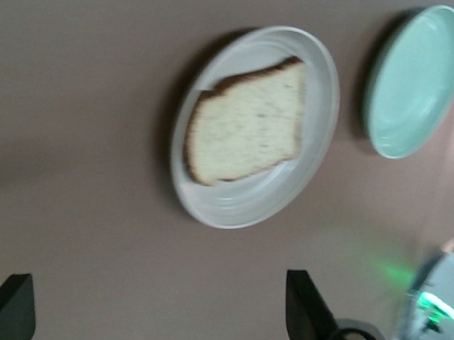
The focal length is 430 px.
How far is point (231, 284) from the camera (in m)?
0.494
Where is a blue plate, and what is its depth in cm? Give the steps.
Location: (418, 70)
Edges: (384, 156), (444, 6)
Size in pixels = sqrt((444 - 384)^2 + (156 - 6)^2) = 162 px
Actual size: about 19.4 cm
Distance = focal length * actual size / size in pixels = 430 * 19.4 / 162 = 51.5 cm
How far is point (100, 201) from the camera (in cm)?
35.0
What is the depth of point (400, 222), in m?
0.702
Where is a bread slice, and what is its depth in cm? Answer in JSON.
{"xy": [244, 125], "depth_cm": 38.6}
